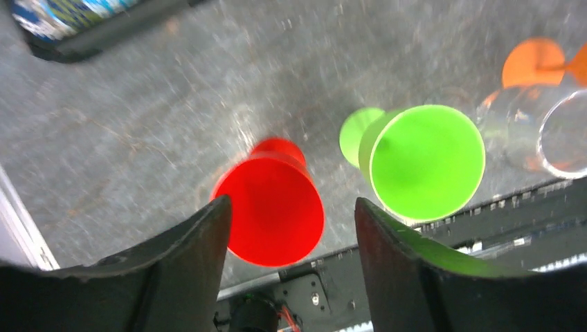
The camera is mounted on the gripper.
Can you see a lime-green plastic goblet? Reply YES or NO.
Answer: YES
Estimate depth: the spot at pixel <415, 124>. Roughly is fine.
Answer: 0.25 metres
